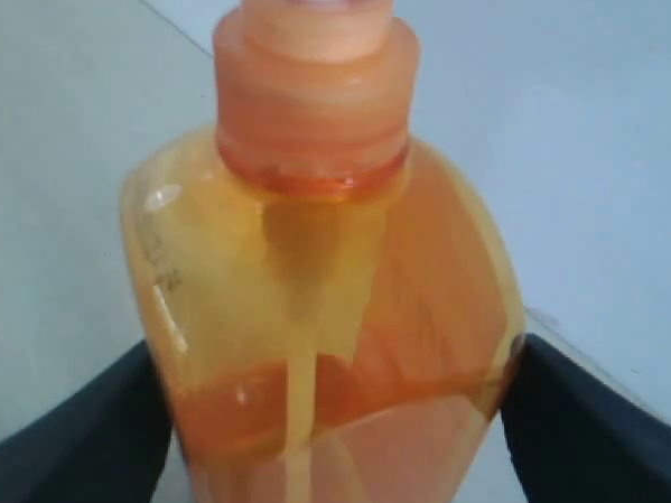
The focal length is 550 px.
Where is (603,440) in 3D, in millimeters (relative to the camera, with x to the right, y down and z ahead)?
(37, 26, 79)

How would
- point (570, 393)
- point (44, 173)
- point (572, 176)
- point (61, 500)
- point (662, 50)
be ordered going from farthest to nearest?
point (44, 173) > point (572, 176) > point (662, 50) > point (570, 393) > point (61, 500)

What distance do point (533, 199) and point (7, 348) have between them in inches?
11.87

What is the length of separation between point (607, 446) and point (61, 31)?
1.802 ft

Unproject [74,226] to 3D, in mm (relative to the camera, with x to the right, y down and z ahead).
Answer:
(-166, -16, 356)

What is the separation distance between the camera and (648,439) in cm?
7.9

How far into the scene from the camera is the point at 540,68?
0.28 meters

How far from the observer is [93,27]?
50.6cm

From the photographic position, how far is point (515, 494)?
302mm

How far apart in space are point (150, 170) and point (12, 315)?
136 millimetres

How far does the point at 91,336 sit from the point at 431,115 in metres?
0.24

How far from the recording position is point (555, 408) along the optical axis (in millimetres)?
93

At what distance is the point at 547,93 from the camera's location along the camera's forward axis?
0.932 feet

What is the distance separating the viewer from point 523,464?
10.7 centimetres

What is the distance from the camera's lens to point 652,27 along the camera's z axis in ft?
0.77

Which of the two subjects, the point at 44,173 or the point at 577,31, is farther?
the point at 44,173

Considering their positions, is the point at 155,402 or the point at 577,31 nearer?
the point at 155,402
